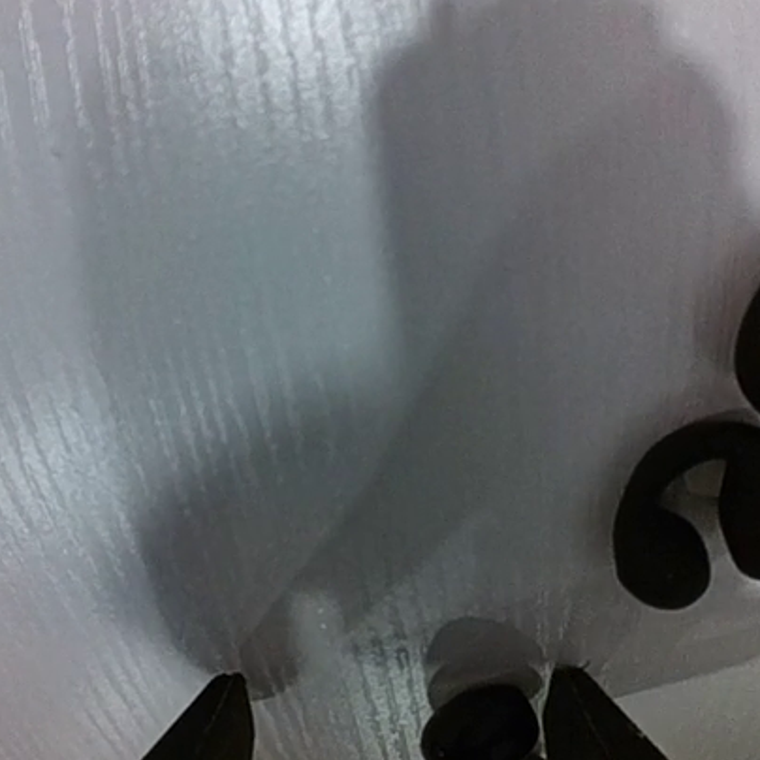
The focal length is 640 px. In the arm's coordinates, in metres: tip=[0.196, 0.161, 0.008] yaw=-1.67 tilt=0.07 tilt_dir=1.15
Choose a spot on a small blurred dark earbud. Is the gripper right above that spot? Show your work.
Small blurred dark earbud: at (480, 740)
Where the gripper would land: (398, 698)
Gap right in the picture ~ 0.013 m
Gap up in the picture ~ 0.000 m
Picture right, in the arm's axes = (cos(yaw), sin(yaw)) = (cos(-1.67), sin(-1.67)) = (-0.099, -0.995)
Picture up, in the arm's axes = (-sin(yaw), cos(yaw)) = (0.995, -0.099)
Move = gap right * picture right + gap up * picture up = 0.013 * (-0.099, -0.995) + 0.000 * (0.995, -0.099) = (-0.001, -0.013) m
New position = tip + move = (0.196, 0.161) + (-0.001, -0.013) = (0.195, 0.148) m
Length of the move = sqrt((-0.001)**2 + (-0.013)**2) = 0.013 m
Lined up (within 0.02 m)? 0.013 < 0.02, so yes
